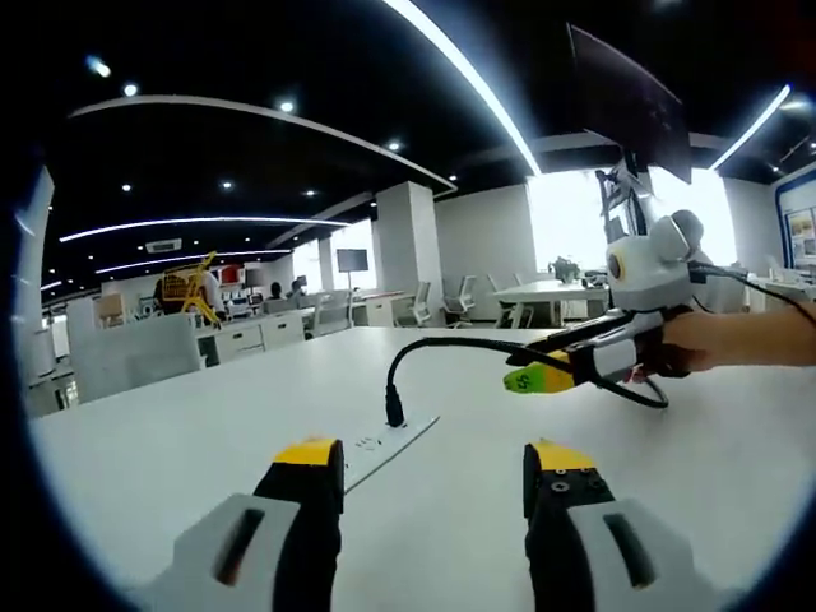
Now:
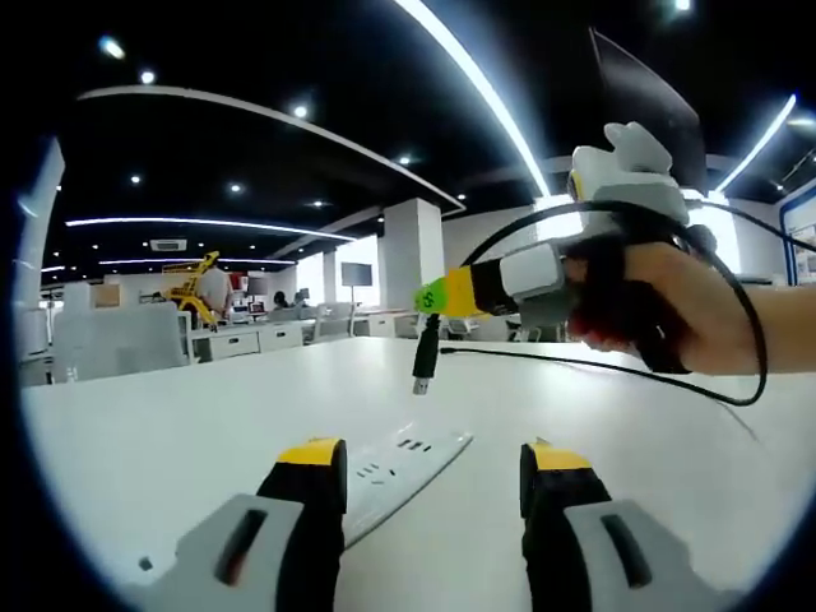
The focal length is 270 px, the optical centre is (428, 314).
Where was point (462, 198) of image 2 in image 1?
[453, 179]
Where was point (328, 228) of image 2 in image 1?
[321, 215]
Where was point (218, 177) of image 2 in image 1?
[209, 176]
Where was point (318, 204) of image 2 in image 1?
[310, 193]
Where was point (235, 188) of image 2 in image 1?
[226, 184]
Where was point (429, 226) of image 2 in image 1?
[421, 208]
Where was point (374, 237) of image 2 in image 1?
[367, 221]
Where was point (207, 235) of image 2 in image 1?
[201, 232]
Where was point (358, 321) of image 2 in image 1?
[356, 307]
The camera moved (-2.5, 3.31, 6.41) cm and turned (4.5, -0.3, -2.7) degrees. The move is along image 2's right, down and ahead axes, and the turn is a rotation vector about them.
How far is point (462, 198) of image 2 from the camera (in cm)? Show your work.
Match in image 1: (453, 179)
Lens distortion: too large to triangulate
Depth ~ 445.2 cm
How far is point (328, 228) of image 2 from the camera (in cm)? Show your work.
Match in image 1: (321, 215)
Lens distortion: too large to triangulate
Depth ~ 533.5 cm
